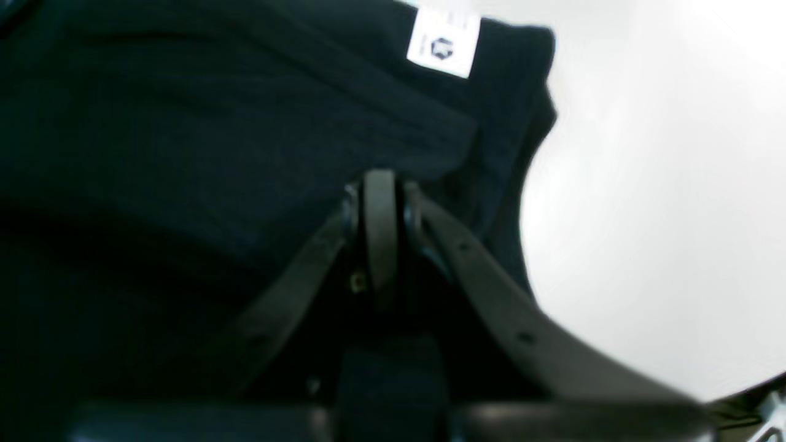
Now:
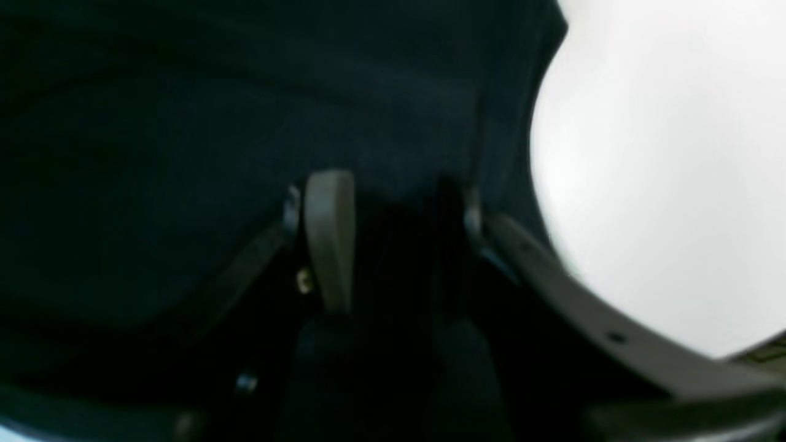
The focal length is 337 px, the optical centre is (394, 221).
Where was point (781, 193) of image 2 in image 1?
[716, 278]
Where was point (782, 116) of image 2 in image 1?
[719, 217]
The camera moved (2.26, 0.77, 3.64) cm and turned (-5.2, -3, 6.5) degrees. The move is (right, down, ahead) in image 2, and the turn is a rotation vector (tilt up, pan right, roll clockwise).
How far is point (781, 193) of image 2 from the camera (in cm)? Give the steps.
Match in image 1: (716, 278)
Lens distortion: too large to triangulate
Depth by eye ≈ 17.0 cm
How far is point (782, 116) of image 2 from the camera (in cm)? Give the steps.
Match in image 1: (719, 217)
Lens distortion: too large to triangulate
Depth by eye ≈ 17.1 cm
